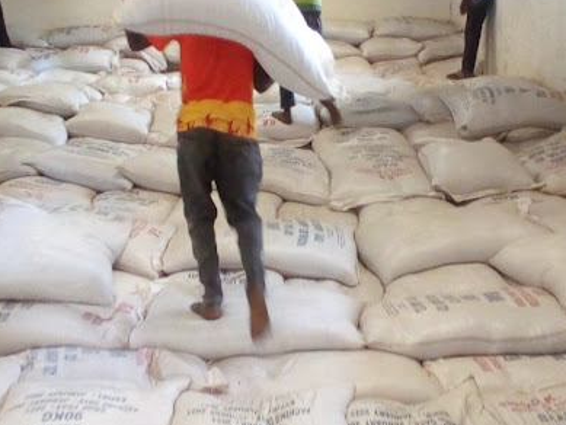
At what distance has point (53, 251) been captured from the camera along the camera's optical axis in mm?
2317

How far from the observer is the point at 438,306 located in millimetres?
2281

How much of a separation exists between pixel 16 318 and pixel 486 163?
76.0 inches

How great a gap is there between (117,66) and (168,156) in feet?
8.40

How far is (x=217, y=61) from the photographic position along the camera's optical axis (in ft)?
7.05

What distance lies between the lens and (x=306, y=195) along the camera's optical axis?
128 inches

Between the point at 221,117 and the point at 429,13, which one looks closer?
the point at 221,117

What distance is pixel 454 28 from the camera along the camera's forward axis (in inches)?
270

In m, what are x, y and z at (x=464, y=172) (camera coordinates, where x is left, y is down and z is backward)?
(-0.68, -0.15, -3.27)

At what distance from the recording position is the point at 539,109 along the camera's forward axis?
3866 millimetres

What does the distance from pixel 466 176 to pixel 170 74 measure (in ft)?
9.56

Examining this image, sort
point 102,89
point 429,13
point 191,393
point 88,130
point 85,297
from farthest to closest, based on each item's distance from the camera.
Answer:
point 429,13
point 102,89
point 88,130
point 85,297
point 191,393

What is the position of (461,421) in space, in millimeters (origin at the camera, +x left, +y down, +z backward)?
(-368, 431, -1808)

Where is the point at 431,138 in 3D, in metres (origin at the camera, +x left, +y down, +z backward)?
(-0.64, -0.32, -3.73)

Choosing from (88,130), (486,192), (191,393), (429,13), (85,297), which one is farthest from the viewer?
(429,13)

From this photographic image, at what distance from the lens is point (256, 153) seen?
87.8 inches

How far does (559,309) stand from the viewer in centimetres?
227

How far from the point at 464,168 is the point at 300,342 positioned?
138 cm

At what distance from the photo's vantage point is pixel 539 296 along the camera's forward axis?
7.69 feet

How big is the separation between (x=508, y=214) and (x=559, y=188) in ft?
1.74

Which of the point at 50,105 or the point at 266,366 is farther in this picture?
the point at 50,105

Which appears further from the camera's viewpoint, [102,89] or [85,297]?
[102,89]

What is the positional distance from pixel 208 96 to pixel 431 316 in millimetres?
798
